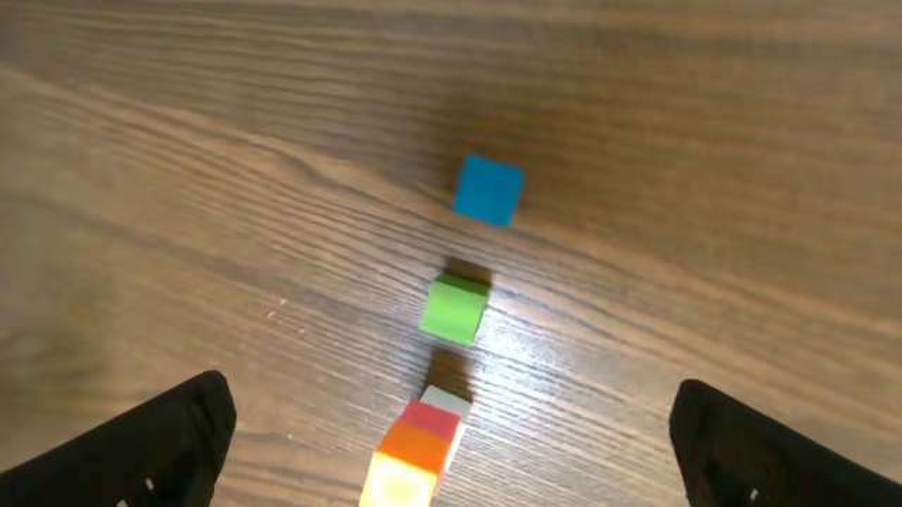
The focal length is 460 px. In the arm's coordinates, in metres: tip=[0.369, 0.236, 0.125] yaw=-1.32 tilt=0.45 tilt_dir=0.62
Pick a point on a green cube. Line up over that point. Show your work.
Green cube: at (458, 295)
Spot straight below the gripper: (499, 299)
Error right in the picture ≈ -0.017 m
Error up in the picture ≈ 0.005 m
Picture right, in the arm's axes = (cos(yaw), sin(yaw)) = (cos(-1.32), sin(-1.32)) = (0.248, -0.969)
Picture up, in the arm's axes = (-sin(yaw), cos(yaw)) = (0.969, 0.248)
Move = error right * picture right + error up * picture up = -0.017 * (0.248, -0.969) + 0.005 * (0.969, 0.248) = (0.001, 0.018) m
Target = tip + move = (0.369, 0.236) + (0.001, 0.018) = (0.370, 0.254) m
Distance to move = sqrt(0.001^2 + 0.018^2) = 0.018 m
Already lined up (within 0.02 m)? 0.018 < 0.02, so yes
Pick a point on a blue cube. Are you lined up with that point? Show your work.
Blue cube: at (489, 188)
Spot straight below the gripper: (499, 299)
Error right in the picture ≈ -0.004 m
Error up in the picture ≈ 0.055 m
Picture right, in the arm's axes = (cos(yaw), sin(yaw)) = (cos(-1.32), sin(-1.32)) = (0.248, -0.969)
Picture up, in the arm's axes = (-sin(yaw), cos(yaw)) = (0.969, 0.248)
Move = error right * picture right + error up * picture up = -0.004 * (0.248, -0.969) + 0.055 * (0.969, 0.248) = (0.052, 0.018) m
Target = tip + move = (0.369, 0.236) + (0.052, 0.018) = (0.421, 0.254) m
Distance to move = sqrt(0.052^2 + 0.018^2) = 0.055 m
Lined up (within 0.02 m)? 0.055 >= 0.02, so no
